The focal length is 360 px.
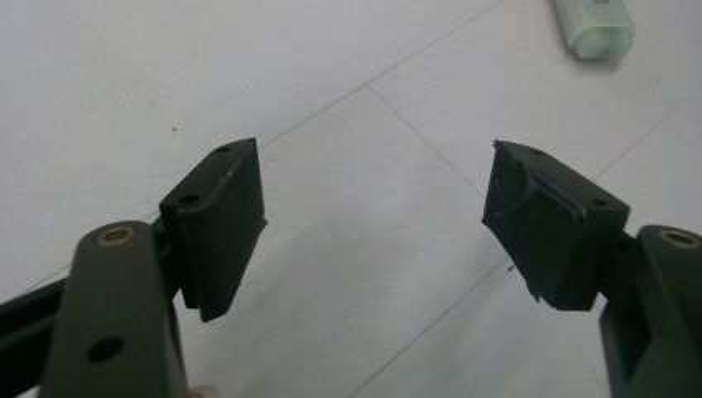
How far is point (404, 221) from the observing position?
0.131 metres

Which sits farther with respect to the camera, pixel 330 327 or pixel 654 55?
pixel 654 55

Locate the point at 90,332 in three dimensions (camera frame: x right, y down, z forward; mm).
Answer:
(-39, 20, 53)

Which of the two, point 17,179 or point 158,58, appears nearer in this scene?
point 17,179

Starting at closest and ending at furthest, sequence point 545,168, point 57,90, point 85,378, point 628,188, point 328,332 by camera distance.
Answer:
1. point 85,378
2. point 545,168
3. point 328,332
4. point 628,188
5. point 57,90

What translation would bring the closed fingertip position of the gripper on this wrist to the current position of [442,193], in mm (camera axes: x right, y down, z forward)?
(30, 2, 28)

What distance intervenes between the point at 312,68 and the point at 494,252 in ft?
0.364

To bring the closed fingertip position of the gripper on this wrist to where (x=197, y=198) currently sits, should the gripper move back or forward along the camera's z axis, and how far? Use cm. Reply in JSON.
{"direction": "back", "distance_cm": 2.8}

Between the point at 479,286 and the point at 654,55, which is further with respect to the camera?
the point at 654,55

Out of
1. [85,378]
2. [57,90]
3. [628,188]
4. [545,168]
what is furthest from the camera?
[57,90]

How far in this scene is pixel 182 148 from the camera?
14.6cm

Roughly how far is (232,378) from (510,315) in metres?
0.090

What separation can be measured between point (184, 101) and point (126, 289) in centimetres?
11.7

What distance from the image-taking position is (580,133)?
0.484ft

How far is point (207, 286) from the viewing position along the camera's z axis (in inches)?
3.23

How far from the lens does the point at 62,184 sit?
0.139 metres

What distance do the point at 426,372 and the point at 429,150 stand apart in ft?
0.266

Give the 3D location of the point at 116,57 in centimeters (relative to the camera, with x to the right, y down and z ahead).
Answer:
(-11.1, -6.7, 16.9)

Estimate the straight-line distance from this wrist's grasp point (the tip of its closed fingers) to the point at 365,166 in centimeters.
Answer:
3.5

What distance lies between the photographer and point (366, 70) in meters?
0.164

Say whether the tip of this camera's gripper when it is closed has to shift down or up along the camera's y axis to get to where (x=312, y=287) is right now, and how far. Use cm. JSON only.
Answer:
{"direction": "down", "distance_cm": 3.4}

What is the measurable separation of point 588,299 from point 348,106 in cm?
11.1

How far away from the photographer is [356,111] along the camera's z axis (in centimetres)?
15.3

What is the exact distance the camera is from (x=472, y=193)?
136 millimetres

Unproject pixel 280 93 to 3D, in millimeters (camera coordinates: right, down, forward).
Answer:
(-31, -47, 158)

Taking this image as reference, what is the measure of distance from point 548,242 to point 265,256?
0.287 ft

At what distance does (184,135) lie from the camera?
0.149 m
